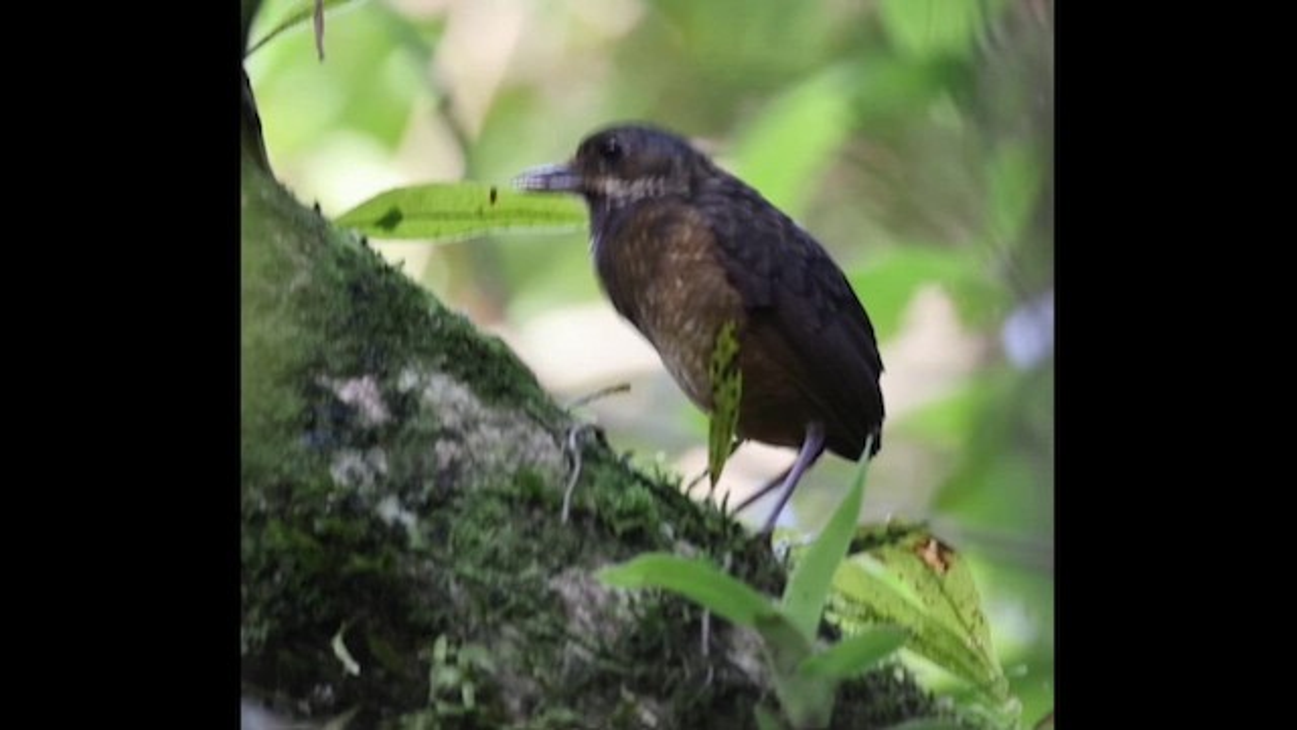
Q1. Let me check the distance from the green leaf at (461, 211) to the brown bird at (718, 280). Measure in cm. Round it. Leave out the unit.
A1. 10

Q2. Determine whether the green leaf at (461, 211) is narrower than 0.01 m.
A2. no

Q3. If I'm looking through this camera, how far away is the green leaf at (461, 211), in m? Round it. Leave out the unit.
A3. 1.08

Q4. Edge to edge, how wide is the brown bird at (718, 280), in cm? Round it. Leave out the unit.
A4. 7

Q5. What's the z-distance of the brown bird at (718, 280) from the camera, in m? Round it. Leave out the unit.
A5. 1.09

